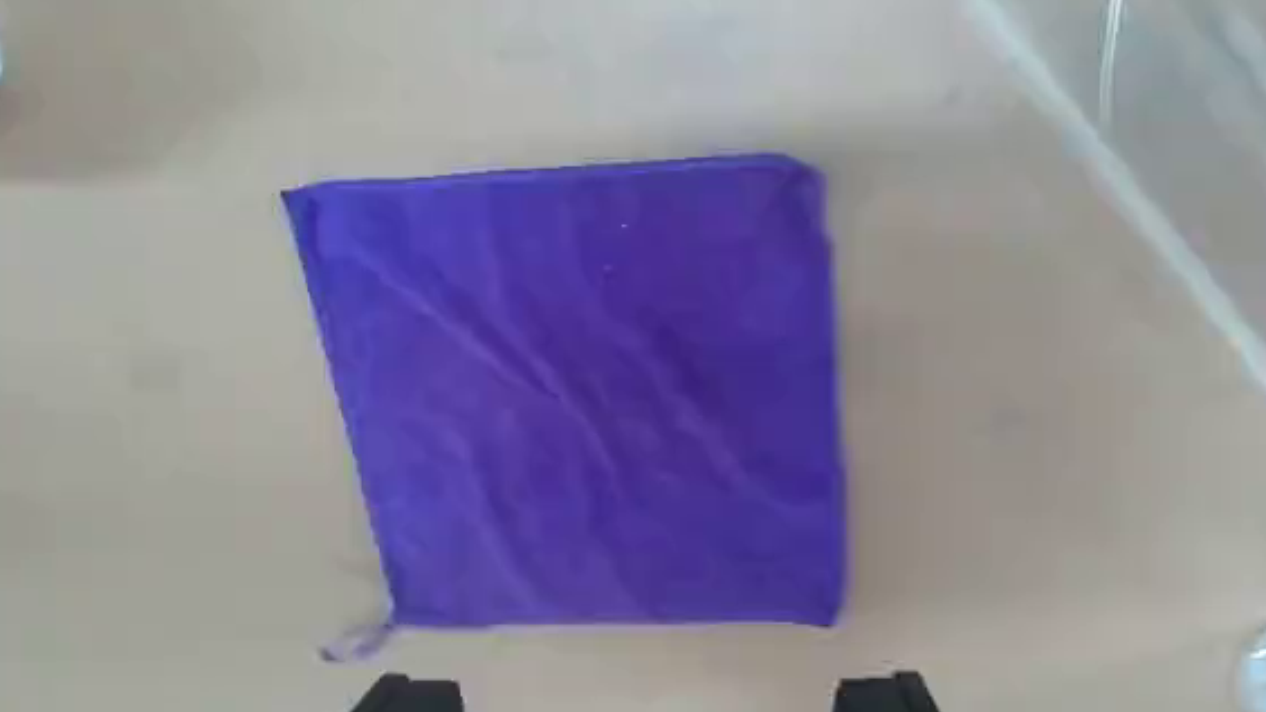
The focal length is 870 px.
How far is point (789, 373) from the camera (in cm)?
49.2
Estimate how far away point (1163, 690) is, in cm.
57.5
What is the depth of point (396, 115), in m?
0.445
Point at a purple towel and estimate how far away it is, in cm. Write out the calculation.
Location: (584, 358)
Endpoints: (344, 417), (835, 386)
Size in pixels = sqrt((835 - 344)^2 + (417 - 386)^2) = 492 px
Physical size: about 28.8 cm
Depth = focal length * physical size / size in pixels = 870 * 28.8 / 492 = 50.9 cm
